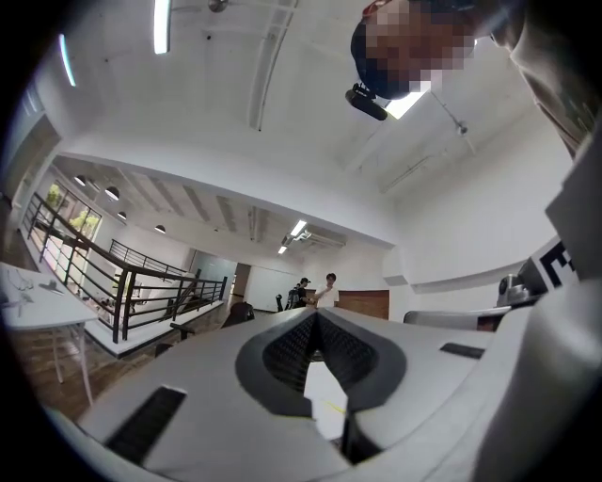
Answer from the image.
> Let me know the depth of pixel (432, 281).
1592 millimetres
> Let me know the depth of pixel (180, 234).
4545 millimetres
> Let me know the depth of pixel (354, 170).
2186 millimetres
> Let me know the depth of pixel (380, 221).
2164 millimetres
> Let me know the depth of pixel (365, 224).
2010 millimetres
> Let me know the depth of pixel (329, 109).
1528 millimetres
